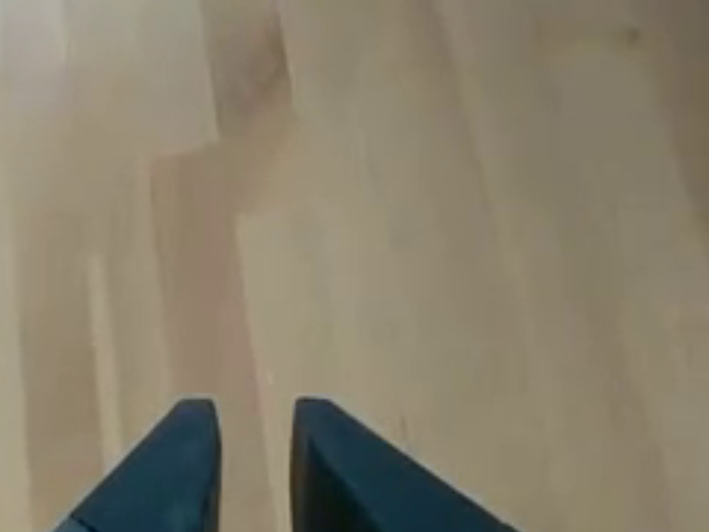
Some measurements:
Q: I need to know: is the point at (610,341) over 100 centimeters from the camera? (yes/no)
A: No.
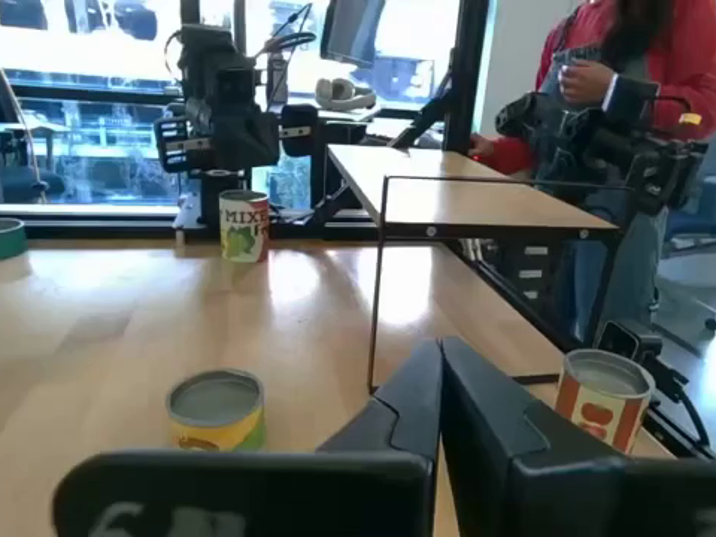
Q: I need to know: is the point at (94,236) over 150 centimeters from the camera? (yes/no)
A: No.
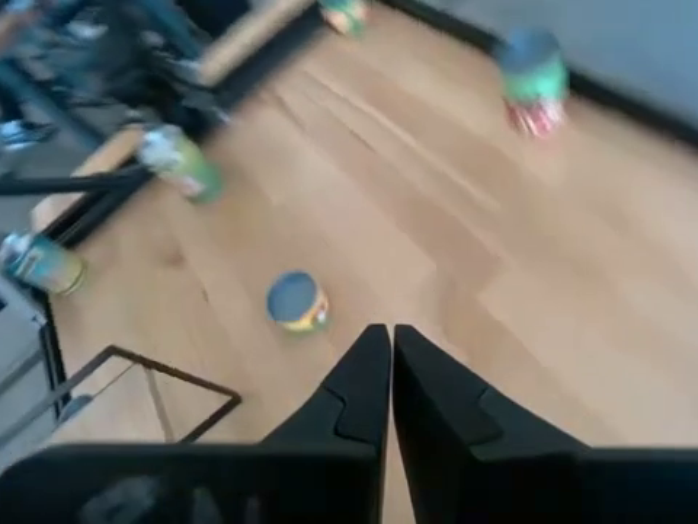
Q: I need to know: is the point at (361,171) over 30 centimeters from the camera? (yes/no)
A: Yes.
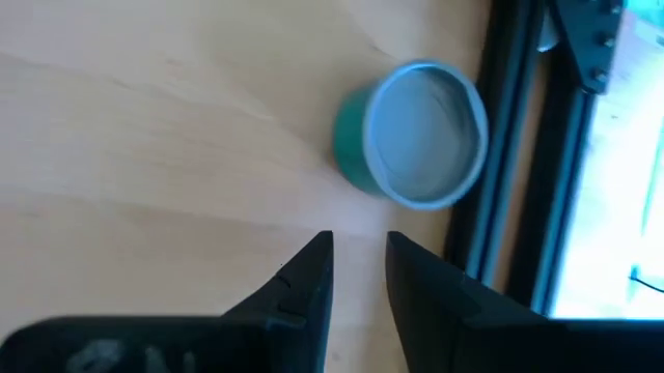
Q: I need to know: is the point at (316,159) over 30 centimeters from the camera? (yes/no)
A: No.
